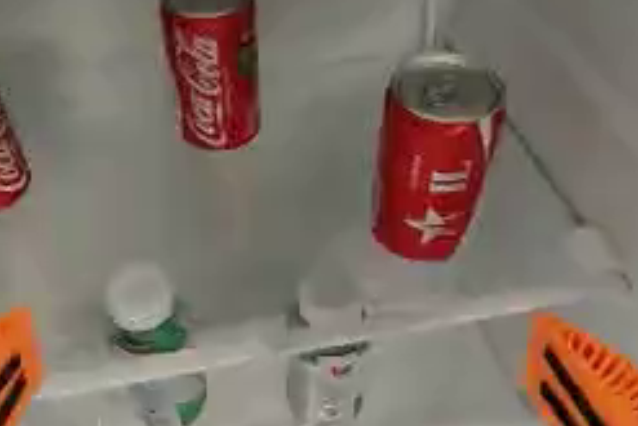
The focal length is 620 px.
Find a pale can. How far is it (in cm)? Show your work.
Position in the image: (210, 11)
Edges: (169, 64), (257, 59)
Size in pixels = sqrt((257 - 169)^2 + (64 - 59)^2) = 88 px
Physical size: about 5.4 cm
Depth = focal length * physical size / size in pixels = 620 * 5.4 / 88 = 38.0 cm
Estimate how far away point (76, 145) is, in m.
0.521
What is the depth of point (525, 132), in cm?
41.6
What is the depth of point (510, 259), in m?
0.388
